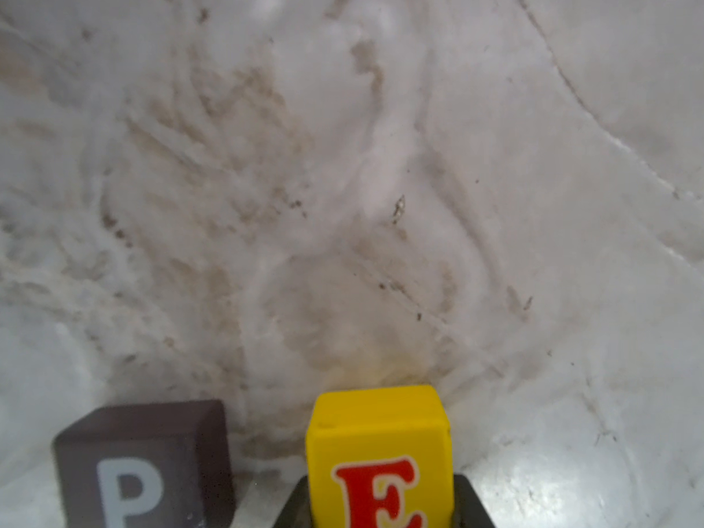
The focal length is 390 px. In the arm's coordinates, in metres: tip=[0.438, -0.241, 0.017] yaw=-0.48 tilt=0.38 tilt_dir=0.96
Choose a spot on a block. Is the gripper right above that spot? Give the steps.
Block: pixel (143, 460)
Spot straight below the gripper: (390, 495)
Gap right in the picture ≈ -0.051 m
Gap up in the picture ≈ 0.016 m
Picture right, in the arm's axes = (cos(yaw), sin(yaw)) = (cos(-0.48), sin(-0.48)) = (0.887, -0.462)
Picture up, in the arm's axes = (-sin(yaw), cos(yaw)) = (0.462, 0.887)
Move = gap right × picture right + gap up × picture up = -0.051 × (0.887, -0.462) + 0.016 × (0.462, 0.887) = (-0.038, 0.038) m
Goal = tip + move = (0.438, -0.241) + (-0.038, 0.038) = (0.400, -0.203) m
Length of the move = √((-0.038)² + 0.038²) = 0.054 m
Lined up (within 0.02 m)? 0.054 ≥ 0.02, so no
